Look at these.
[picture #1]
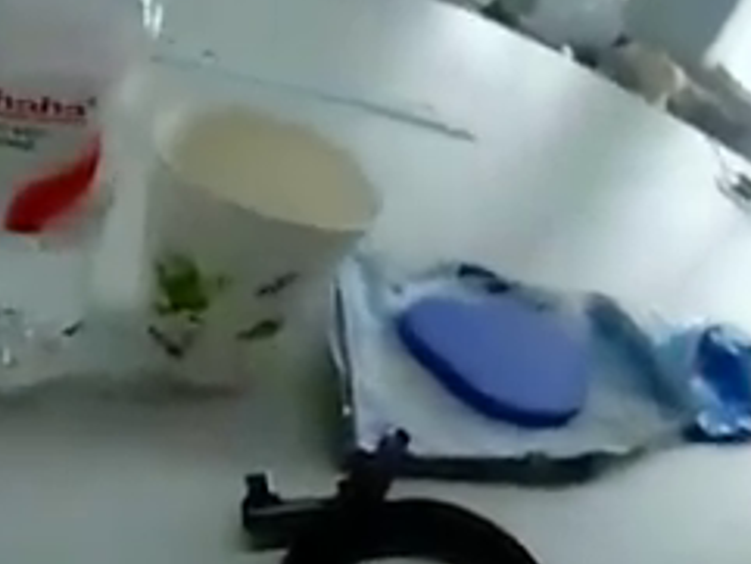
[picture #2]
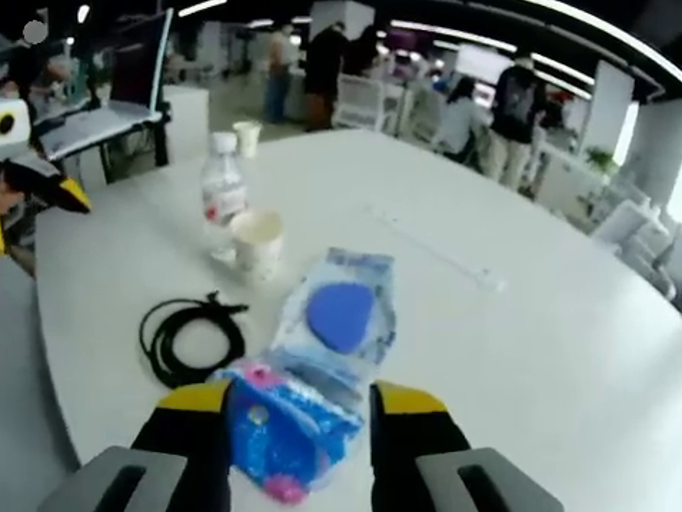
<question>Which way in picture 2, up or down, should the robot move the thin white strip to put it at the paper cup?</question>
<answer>down</answer>
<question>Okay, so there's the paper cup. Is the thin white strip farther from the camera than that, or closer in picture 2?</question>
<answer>farther</answer>
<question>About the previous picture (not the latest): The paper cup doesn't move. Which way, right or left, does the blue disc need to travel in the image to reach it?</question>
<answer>left</answer>
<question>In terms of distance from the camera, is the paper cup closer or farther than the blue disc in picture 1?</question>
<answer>closer</answer>
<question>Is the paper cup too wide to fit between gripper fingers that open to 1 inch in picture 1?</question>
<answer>yes</answer>
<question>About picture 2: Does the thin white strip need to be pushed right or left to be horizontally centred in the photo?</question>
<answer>right</answer>
